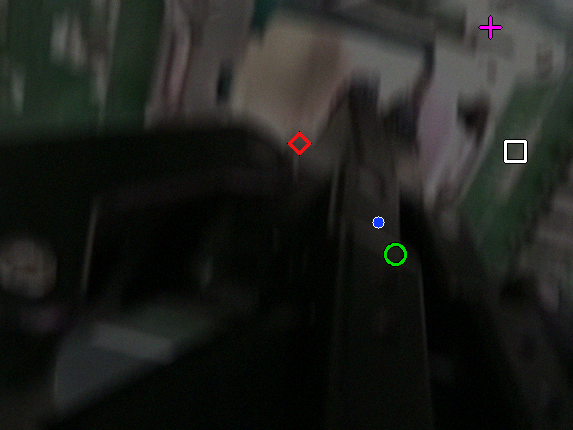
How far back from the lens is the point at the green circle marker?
0.099 m.
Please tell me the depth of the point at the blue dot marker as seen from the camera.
0.108 m.
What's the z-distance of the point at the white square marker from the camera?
0.179 m.
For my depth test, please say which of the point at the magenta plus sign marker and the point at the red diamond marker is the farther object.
The point at the magenta plus sign marker.
